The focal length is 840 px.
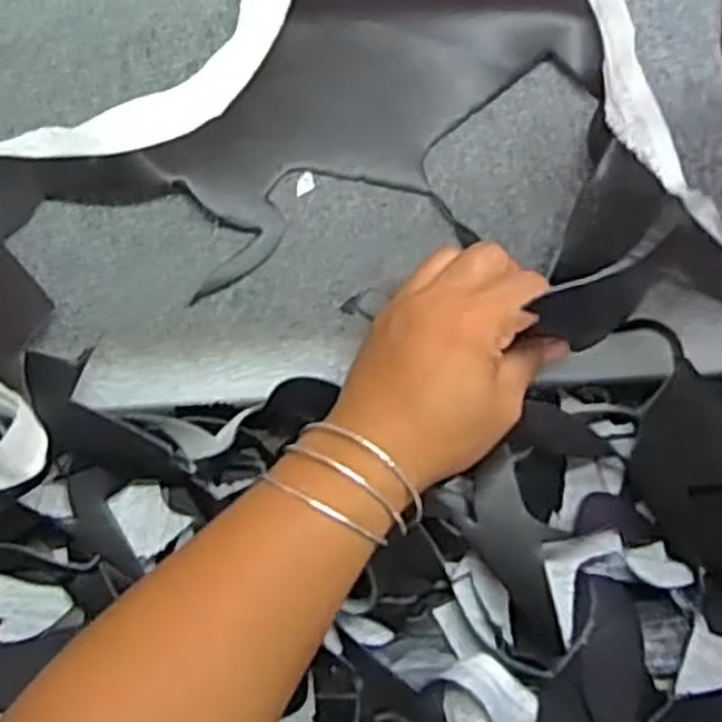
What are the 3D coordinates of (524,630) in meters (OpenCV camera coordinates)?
(0.076, 0.126, 0.438)

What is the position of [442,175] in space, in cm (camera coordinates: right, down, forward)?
(4.5, -10.5, 47.1)

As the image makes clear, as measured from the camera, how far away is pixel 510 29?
47.7cm

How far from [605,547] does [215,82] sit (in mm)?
321

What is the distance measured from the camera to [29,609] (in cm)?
42.9

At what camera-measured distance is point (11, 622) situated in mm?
423

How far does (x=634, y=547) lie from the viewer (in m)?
0.47

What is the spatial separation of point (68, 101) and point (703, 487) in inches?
15.69

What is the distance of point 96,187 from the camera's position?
44.4 cm

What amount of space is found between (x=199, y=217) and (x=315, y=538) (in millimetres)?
186

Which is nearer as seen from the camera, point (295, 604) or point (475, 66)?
point (295, 604)

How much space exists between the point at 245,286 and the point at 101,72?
0.504ft

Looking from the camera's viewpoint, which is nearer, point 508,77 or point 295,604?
point 295,604

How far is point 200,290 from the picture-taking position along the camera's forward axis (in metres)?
0.44

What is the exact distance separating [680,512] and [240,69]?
33.3 cm

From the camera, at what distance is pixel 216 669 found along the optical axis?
337mm

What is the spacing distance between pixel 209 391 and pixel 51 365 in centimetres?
8.1

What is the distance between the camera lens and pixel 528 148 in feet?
1.58

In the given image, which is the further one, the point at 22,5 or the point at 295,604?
the point at 22,5

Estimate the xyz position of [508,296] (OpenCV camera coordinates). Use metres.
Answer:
(0.066, -0.030, 0.392)

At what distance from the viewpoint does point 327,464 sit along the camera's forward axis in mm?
381
